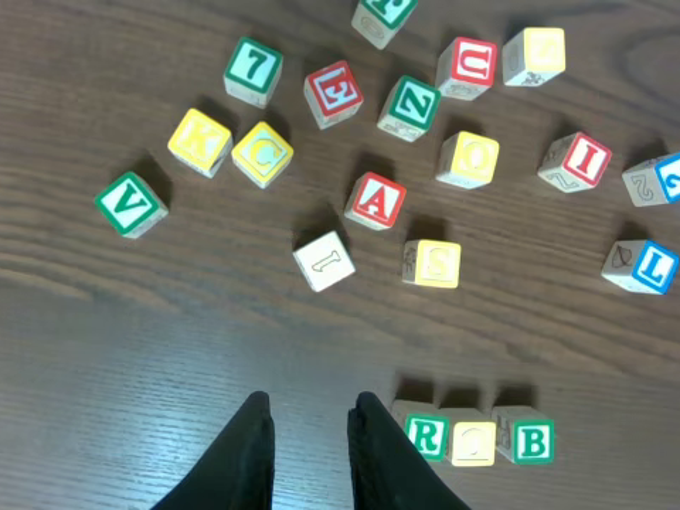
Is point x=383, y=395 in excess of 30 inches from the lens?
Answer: No
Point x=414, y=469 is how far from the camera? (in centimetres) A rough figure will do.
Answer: It's about 6 centimetres away.
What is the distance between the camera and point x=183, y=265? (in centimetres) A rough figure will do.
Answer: It's roughly 31 centimetres from the lens.
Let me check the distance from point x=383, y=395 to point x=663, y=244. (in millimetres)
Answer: ~252 millimetres
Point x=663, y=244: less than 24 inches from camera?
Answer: Yes
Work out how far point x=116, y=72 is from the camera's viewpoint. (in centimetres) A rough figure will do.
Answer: Maybe 30 centimetres.
